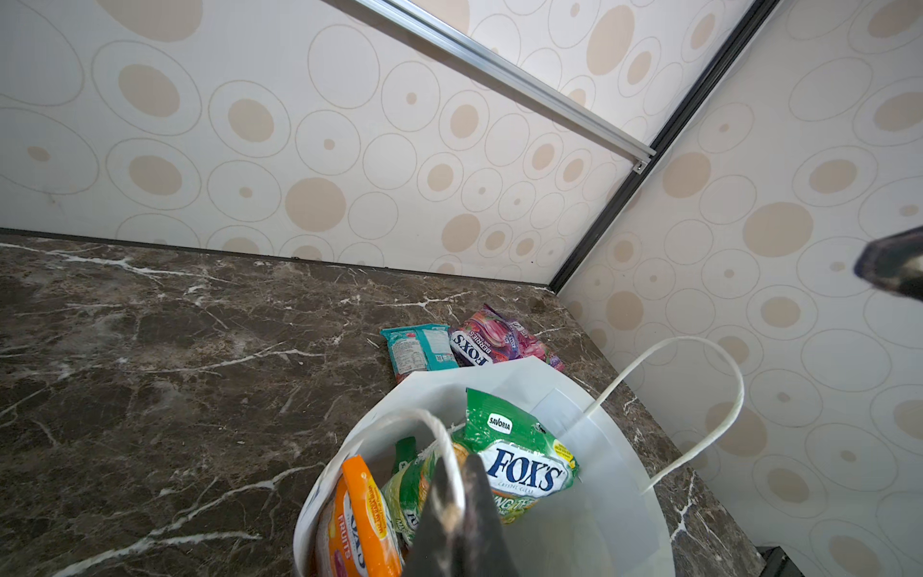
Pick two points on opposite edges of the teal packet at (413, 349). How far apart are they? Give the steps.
Real span ≈ 11.1 cm
Opposite edges: (390, 356), (449, 340)
Apparent span = √((449 − 390)² + (356 − 340)²) = 61 px
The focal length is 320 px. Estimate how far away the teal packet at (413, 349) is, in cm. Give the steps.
Depth = focal length × real span ÷ apparent span = 320 × 11.1 ÷ 61 = 58.2 cm
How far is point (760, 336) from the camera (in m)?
0.672
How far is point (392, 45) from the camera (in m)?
0.490
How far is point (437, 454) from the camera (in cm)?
23.6
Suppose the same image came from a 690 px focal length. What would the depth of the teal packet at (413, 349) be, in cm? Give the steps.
Depth = focal length × real span ÷ apparent span = 690 × 11.1 ÷ 61 = 125.6 cm
